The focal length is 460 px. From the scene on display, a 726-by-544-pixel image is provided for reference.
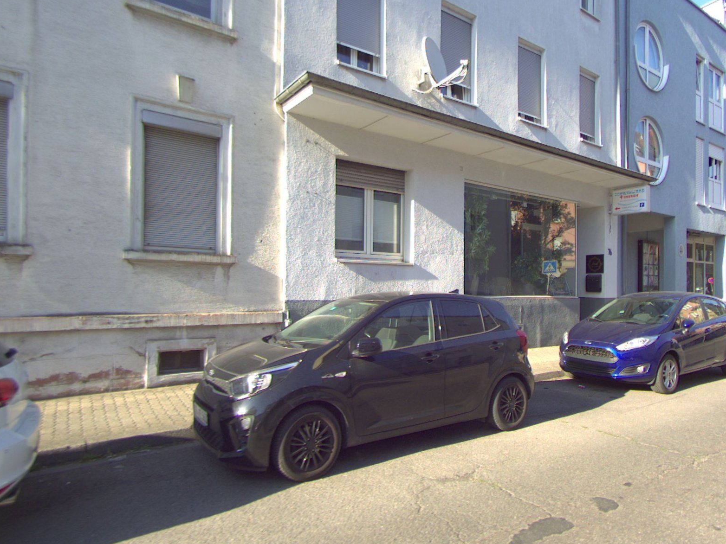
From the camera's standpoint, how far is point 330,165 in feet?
25.2

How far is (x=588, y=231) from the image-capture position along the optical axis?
1232 cm

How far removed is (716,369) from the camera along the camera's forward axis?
26.2ft

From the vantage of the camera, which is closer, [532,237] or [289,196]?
[289,196]

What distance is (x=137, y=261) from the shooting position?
6.25 meters

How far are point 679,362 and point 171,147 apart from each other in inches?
324

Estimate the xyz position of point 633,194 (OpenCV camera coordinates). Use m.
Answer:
(7.01, -1.95, 11.56)

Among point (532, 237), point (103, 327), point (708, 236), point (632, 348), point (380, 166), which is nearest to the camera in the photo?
point (103, 327)

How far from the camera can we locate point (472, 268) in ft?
32.0

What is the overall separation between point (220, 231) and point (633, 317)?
6513 millimetres

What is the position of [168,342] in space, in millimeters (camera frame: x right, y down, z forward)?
(-2656, 922, 6365)

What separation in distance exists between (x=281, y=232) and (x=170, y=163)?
1800mm

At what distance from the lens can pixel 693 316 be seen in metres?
7.41

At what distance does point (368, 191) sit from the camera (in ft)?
27.5

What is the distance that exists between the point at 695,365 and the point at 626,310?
62.9 inches

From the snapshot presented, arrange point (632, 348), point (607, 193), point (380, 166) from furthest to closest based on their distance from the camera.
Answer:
point (607, 193), point (380, 166), point (632, 348)

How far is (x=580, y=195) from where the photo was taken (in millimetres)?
11507

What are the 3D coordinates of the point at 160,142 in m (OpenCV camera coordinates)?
(-2.82, -1.73, 6.53)

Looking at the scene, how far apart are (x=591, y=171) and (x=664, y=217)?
5665 millimetres

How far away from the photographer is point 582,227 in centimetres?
1245

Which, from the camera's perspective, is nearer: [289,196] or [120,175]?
[120,175]

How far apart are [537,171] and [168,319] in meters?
8.48

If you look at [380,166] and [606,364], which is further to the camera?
[380,166]
